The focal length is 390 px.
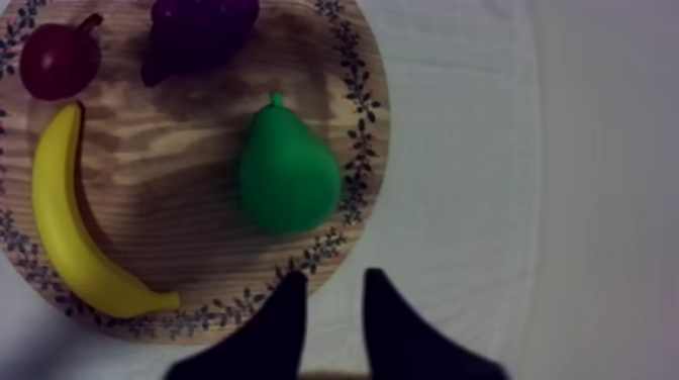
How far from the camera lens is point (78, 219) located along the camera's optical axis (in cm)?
19.5

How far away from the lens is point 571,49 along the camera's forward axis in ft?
1.127

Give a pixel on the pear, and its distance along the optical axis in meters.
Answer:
[288,182], 0.218 meters

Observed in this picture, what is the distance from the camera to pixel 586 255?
0.363 metres

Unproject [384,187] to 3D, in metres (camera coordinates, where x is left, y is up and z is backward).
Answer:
(-0.027, 0.003, -0.311)

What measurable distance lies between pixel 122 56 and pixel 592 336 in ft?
1.672

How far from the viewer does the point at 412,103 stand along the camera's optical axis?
0.310 meters

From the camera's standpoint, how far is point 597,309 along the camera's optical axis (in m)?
0.353

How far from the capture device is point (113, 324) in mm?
222

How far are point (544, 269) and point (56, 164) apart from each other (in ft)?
1.527

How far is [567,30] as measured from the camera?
1.122 ft

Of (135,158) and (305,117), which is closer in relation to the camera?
(135,158)

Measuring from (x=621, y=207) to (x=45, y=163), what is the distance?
18.58 inches

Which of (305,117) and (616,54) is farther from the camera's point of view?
(616,54)

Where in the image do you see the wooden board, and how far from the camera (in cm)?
(359, 121), 28.0 cm

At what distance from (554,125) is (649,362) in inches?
11.08

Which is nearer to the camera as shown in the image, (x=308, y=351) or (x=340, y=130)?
(x=340, y=130)

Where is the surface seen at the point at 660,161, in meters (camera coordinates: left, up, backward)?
(-0.291, 0.029, -0.285)

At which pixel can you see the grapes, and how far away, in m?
(203, 20), 0.194 m

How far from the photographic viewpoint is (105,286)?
0.197m
